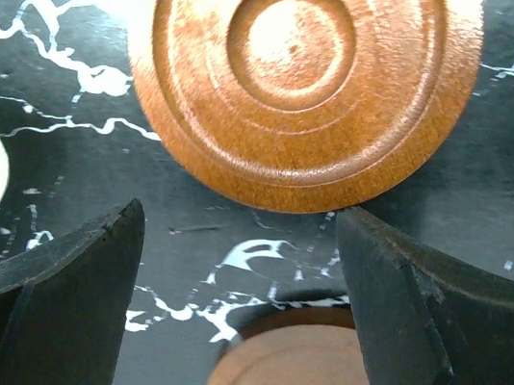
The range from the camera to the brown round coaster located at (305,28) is 13.2 cm.
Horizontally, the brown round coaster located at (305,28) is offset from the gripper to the right.
